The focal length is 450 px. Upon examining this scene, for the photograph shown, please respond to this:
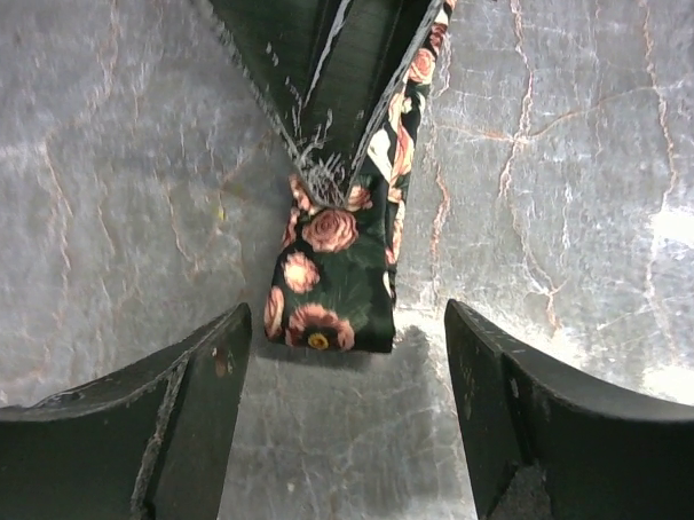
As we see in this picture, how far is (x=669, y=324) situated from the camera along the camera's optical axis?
0.181 m

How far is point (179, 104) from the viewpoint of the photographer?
0.189m

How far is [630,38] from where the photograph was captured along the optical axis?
22.2 centimetres

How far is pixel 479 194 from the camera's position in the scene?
19.0cm

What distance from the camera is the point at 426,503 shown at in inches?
6.08

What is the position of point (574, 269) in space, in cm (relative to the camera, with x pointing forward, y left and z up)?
(18.4, -9.4, -0.4)

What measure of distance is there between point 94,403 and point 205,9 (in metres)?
0.093

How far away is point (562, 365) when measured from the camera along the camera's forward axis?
0.093 metres

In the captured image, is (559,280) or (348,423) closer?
(348,423)

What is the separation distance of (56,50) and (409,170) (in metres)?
0.158

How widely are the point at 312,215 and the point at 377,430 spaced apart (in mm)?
79

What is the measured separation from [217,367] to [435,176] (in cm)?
12.1

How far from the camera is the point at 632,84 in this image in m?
0.214

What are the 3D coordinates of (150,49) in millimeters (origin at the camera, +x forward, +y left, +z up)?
(195, 86, 92)

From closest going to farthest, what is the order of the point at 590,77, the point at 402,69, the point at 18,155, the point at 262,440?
the point at 402,69 → the point at 262,440 → the point at 18,155 → the point at 590,77

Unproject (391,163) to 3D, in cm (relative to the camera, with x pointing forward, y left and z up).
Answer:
(16.6, -1.6, 3.6)

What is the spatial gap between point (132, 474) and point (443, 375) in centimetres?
12.0

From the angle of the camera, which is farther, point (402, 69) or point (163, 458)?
point (402, 69)

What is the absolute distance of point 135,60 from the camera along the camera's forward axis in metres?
0.193

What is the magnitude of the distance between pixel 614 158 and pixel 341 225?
0.137 meters

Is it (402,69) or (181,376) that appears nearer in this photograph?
(181,376)

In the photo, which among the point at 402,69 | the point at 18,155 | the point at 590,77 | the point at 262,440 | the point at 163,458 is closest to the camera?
the point at 163,458

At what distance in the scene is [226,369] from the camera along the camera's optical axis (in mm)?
122
